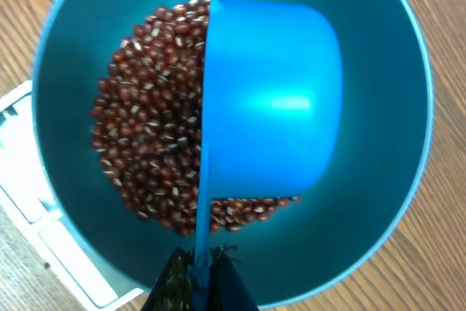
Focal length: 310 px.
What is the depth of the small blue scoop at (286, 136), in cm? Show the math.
True size ≈ 4.6 cm
Edge pixels: (202, 132), (335, 139)
Size in the image = sqrt((335 - 202)^2 + (139 - 132)^2) = 133 px
Distance from the camera = focal length * true size / size in the image = 310 * 4.6 / 133 = 10.7 cm
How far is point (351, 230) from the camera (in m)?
0.148
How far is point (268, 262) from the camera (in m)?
0.158
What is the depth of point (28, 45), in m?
0.205
